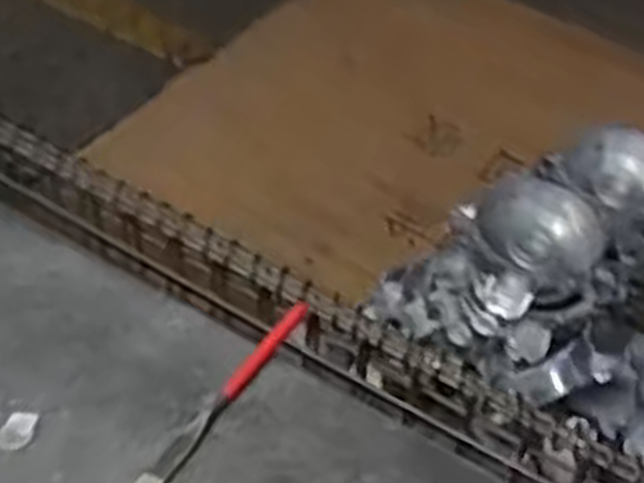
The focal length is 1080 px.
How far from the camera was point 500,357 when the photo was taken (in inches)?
41.97

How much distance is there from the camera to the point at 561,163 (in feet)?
3.85

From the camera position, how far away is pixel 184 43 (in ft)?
5.83

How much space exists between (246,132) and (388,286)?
56.8 centimetres

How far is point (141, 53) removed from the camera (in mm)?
1789

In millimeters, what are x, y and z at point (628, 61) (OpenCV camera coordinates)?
(519, -306, 1801)

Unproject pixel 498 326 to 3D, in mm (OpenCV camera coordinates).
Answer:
(168, 81, 1023)

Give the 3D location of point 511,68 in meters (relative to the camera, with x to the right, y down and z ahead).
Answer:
(0.309, -0.283, 1.754)

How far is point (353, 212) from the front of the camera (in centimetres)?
158.1

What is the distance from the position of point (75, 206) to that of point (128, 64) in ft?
2.48

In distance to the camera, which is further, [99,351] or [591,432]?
[591,432]

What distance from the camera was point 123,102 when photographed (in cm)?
176.1

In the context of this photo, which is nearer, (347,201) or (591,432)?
(591,432)

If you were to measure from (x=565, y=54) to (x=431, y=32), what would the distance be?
0.754 feet

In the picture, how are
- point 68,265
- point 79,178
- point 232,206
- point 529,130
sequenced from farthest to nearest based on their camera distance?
point 529,130 → point 232,206 → point 79,178 → point 68,265

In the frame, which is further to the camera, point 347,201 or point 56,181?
point 347,201

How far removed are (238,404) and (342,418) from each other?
1.86 inches

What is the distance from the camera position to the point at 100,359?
0.51m

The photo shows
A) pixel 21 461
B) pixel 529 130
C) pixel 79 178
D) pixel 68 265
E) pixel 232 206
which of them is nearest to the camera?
pixel 21 461

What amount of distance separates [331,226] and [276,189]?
0.10m

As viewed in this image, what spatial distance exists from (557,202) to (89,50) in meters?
0.92

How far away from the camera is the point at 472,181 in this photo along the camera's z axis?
1.63 m

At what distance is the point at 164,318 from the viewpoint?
0.53 m
